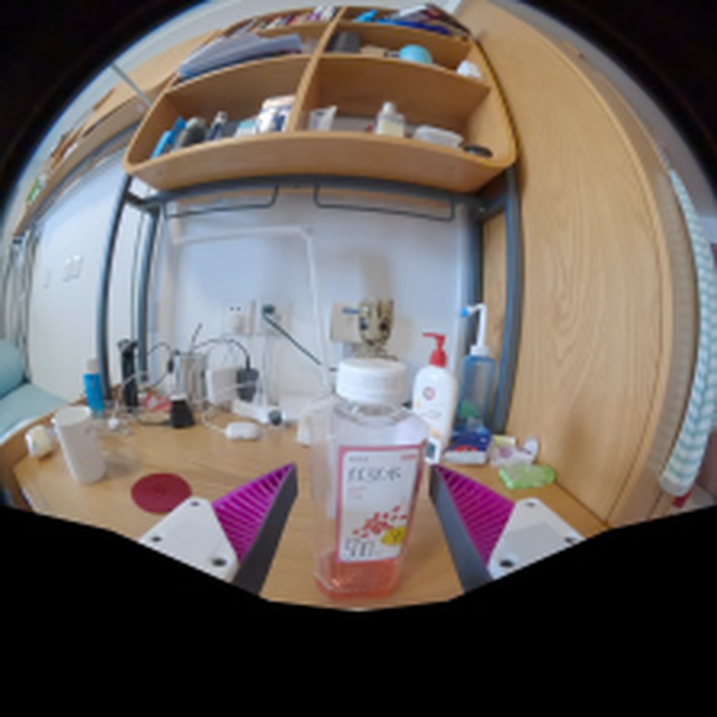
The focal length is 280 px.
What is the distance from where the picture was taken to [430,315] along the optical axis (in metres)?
0.66

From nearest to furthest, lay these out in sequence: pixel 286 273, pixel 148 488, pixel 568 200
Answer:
pixel 148 488
pixel 568 200
pixel 286 273

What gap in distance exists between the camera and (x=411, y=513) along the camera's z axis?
0.15m

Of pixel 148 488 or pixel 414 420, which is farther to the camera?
pixel 148 488

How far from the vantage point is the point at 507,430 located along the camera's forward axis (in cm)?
47.8

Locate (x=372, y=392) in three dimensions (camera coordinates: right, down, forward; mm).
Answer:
(7, 17, 138)

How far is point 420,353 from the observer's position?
0.67 m

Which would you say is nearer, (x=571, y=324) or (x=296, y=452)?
(x=571, y=324)

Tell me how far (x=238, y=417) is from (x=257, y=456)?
0.532 ft

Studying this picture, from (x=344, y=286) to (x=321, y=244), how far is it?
0.370 feet

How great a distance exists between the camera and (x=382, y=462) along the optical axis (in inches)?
5.42

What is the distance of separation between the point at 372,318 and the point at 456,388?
187mm

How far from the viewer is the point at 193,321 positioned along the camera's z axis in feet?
1.99

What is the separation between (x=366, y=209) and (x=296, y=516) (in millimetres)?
553

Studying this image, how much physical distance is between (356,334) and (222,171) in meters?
0.46

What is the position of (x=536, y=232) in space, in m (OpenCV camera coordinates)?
(0.312, -0.222, 0.384)

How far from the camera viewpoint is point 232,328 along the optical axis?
600mm

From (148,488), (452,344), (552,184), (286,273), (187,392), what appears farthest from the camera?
(452,344)

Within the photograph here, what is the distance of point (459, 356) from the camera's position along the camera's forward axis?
0.66 meters

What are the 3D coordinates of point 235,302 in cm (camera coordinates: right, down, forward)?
(-29.3, -13.0, 60.8)

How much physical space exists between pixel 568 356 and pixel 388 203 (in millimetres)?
504

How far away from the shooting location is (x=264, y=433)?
1.524 ft

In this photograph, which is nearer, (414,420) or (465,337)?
(414,420)
